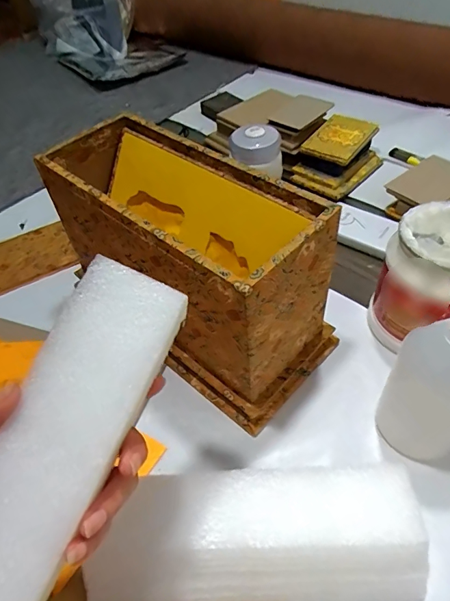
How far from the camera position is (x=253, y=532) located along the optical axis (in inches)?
13.30

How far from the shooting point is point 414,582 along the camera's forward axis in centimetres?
33.7

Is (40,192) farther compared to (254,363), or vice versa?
(40,192)

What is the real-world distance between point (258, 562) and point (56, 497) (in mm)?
190

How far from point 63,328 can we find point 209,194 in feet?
0.80

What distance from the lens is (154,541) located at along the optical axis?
340 millimetres

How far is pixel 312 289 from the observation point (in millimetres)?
401

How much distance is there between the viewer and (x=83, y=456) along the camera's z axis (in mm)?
228

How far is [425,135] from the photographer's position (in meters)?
0.80

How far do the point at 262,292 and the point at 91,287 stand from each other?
130 millimetres

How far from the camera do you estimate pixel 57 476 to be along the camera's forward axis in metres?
0.22

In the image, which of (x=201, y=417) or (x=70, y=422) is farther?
(x=201, y=417)

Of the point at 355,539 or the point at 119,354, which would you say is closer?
the point at 119,354

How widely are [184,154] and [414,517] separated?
39.2 centimetres

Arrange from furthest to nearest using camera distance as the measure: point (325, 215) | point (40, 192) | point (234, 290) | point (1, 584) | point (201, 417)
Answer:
point (40, 192), point (201, 417), point (325, 215), point (234, 290), point (1, 584)

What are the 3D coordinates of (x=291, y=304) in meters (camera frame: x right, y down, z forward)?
(0.059, 0.004, 0.378)

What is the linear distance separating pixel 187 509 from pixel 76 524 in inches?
5.67

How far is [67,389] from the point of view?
23.5 centimetres

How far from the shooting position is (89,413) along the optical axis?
234 millimetres

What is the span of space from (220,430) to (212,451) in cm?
2.3

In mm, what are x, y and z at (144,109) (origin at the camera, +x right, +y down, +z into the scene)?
(-167, -395, 889)

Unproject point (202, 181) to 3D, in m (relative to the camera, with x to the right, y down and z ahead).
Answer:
(-0.023, -0.121, 0.438)

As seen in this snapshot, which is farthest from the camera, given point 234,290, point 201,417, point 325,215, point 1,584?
point 201,417
